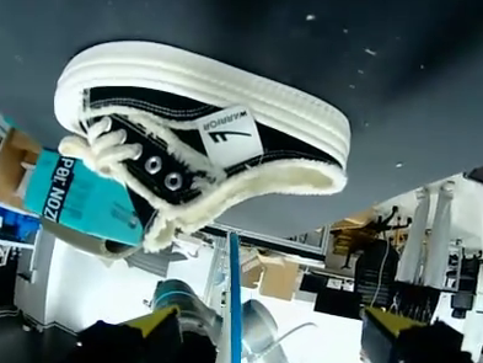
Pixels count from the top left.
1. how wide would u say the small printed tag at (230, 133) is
I'd estimate 3.4 cm.
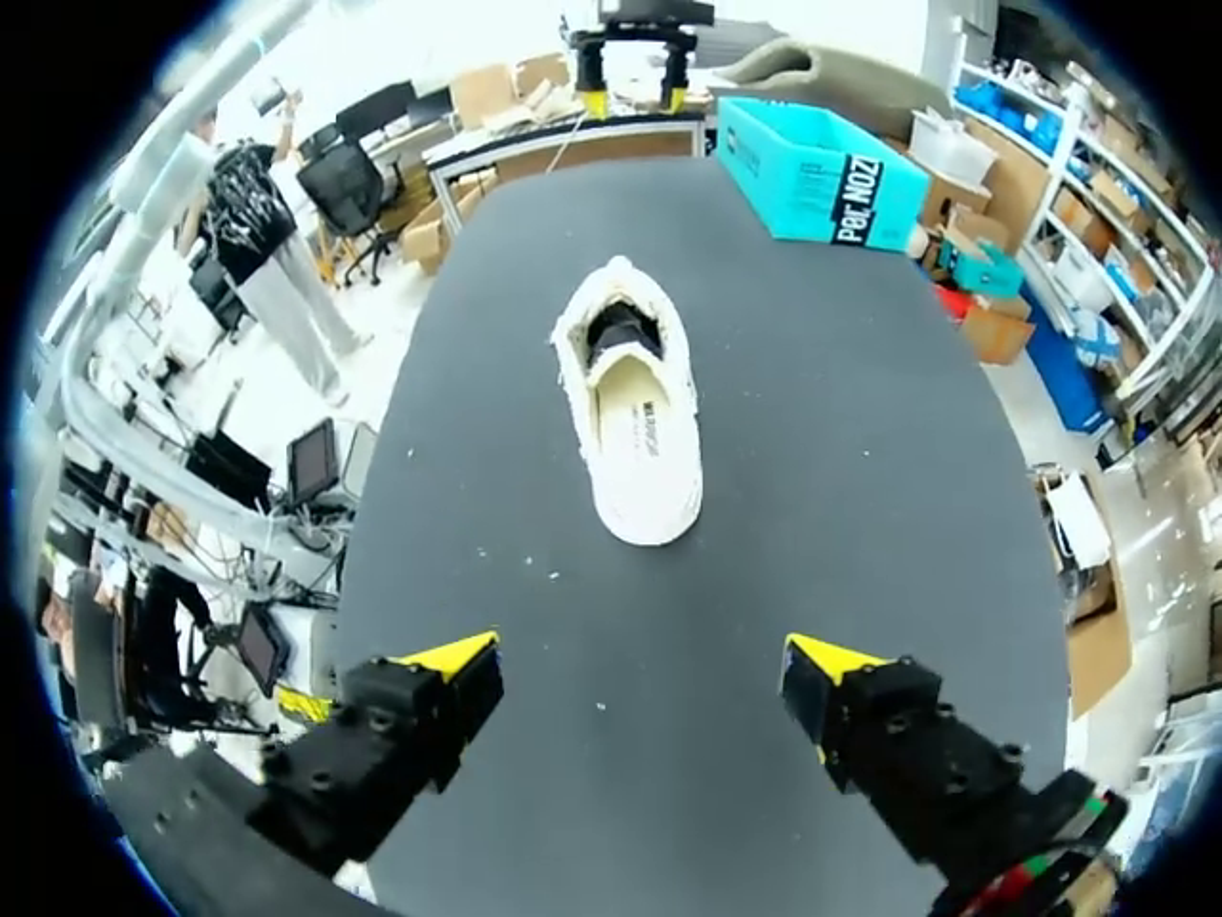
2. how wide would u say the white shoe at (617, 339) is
I'd estimate 8.1 cm.
